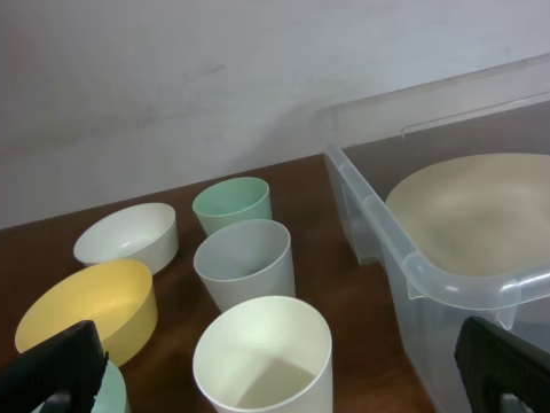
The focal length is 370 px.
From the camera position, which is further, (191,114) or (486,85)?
(191,114)

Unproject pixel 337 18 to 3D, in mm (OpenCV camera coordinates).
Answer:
(90, -271, 533)

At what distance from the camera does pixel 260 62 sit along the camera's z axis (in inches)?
21.83

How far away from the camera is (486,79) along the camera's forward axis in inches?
14.30

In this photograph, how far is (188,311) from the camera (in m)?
0.364

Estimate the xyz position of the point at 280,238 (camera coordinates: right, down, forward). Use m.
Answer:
(0.004, 0.026, 0.303)

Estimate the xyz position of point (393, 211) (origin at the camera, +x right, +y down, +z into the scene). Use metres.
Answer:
(0.110, 0.005, 0.343)

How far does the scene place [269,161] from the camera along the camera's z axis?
631 millimetres

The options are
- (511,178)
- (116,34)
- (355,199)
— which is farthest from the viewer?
(116,34)

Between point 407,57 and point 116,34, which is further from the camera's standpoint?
point 407,57

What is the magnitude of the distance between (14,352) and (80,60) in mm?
392

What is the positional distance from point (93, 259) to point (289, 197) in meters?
0.256

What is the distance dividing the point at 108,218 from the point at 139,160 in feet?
0.549

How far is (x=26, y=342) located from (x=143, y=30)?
16.48 inches

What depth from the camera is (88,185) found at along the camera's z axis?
0.627 meters

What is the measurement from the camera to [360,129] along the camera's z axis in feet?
1.231

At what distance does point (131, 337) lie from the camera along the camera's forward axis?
0.314m

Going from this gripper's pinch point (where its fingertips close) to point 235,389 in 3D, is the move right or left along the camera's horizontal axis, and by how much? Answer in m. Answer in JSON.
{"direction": "left", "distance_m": 0.027}

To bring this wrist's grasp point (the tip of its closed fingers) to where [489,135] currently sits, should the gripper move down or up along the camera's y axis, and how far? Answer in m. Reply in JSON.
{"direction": "up", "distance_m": 0.110}

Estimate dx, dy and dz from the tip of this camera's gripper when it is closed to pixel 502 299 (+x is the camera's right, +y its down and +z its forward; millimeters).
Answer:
(83, 1, 40)

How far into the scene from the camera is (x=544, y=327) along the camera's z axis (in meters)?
0.165

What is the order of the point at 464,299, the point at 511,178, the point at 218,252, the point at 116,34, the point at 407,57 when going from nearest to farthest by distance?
the point at 464,299
the point at 218,252
the point at 511,178
the point at 116,34
the point at 407,57

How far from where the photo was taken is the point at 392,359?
27.2 cm

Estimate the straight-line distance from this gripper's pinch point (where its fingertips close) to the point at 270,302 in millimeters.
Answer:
142

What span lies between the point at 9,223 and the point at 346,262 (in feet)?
1.954

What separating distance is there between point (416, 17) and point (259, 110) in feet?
0.885

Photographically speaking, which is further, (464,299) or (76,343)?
(464,299)
